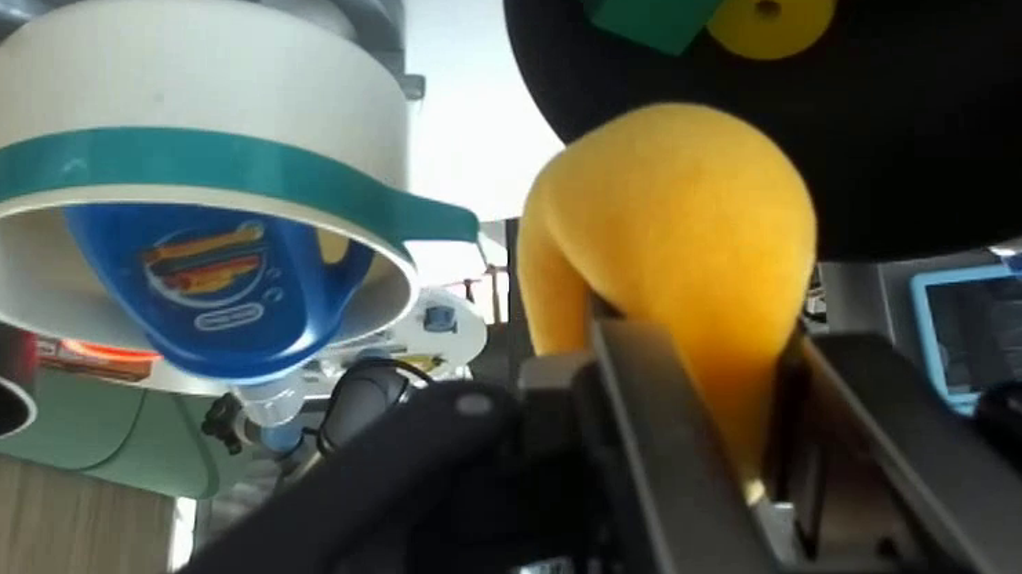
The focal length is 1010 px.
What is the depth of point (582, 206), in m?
0.142
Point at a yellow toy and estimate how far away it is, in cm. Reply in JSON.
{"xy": [669, 206], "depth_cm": 13.8}
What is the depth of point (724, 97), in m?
0.298
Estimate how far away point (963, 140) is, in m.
0.282
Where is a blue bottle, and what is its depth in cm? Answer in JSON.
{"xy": [235, 295], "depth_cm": 26.2}
